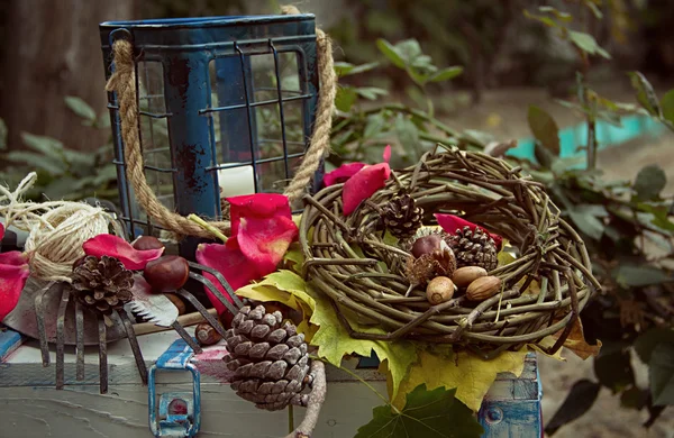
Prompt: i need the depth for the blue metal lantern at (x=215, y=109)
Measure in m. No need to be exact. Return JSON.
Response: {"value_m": 0.93}

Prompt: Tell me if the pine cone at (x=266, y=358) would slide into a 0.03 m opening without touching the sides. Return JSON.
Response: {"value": false}

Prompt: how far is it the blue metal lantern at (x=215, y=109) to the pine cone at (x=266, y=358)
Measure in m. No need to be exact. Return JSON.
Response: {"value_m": 0.26}

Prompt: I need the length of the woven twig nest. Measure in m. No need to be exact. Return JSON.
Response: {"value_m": 0.20}

